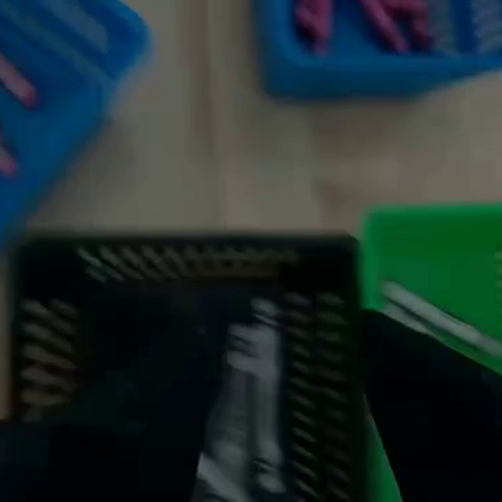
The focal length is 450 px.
If x were measured rightward from the left edge, which of the slotted blue plastic basket at pixel (487, 29) and the image centre would have the higher x, the object or the centre?
[1] the object [2] the centre
Answer: 1
Swinging the camera right or left: which one points it more at the slotted blue plastic basket at pixel (487, 29)?
[1] left [2] right
Answer: 2
